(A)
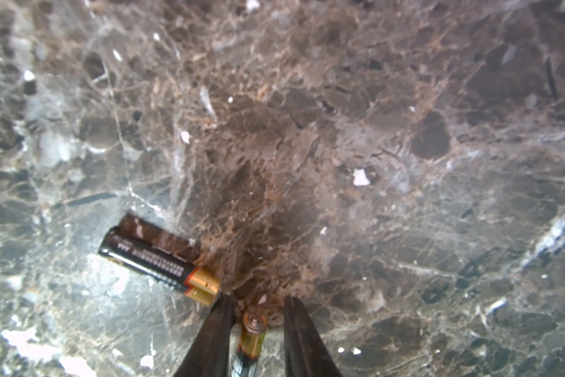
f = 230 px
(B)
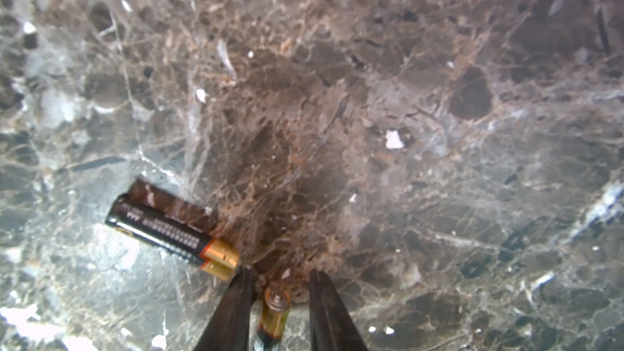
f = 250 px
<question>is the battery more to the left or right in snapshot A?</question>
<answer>Left.</answer>
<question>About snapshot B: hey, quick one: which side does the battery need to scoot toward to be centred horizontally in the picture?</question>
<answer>Right.</answer>
